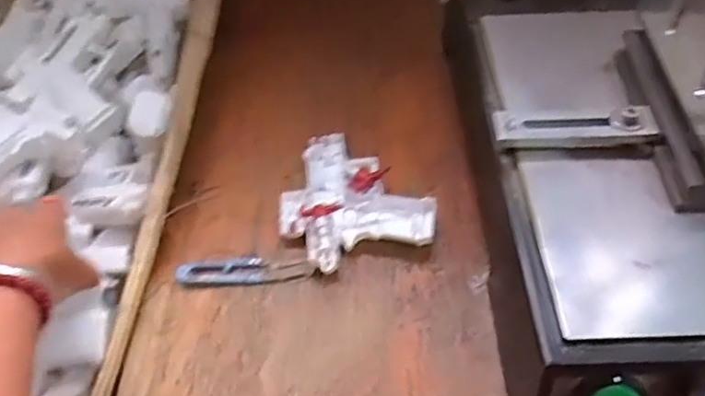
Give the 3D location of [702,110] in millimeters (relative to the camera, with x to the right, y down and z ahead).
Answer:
(233, -59, 391)

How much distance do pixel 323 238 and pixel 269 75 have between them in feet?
0.82

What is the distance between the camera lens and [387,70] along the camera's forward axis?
64.2 centimetres

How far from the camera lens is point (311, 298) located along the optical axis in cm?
47.2

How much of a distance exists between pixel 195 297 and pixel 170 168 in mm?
117

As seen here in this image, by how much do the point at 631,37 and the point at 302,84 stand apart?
327 mm

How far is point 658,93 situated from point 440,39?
25.8 cm

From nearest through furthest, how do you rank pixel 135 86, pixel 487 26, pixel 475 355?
pixel 475 355 < pixel 487 26 < pixel 135 86

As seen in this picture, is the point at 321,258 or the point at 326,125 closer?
the point at 321,258

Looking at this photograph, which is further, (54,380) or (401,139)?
(401,139)

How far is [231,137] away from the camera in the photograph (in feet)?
1.93

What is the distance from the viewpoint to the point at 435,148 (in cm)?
57.7

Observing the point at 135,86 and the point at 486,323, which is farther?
the point at 135,86

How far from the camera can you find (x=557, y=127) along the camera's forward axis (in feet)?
1.46

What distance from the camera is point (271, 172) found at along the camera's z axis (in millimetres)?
566

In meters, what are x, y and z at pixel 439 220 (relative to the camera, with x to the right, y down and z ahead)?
(0.076, 0.020, 0.514)

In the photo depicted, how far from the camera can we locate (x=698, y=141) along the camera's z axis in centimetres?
39.6

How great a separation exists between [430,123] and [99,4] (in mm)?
394

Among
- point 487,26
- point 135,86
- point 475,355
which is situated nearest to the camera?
point 475,355

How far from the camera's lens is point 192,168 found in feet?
1.81

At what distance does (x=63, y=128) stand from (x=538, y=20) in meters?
0.47

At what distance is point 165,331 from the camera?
45.4 cm

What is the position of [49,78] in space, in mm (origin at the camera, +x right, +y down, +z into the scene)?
(-313, -123, 607)
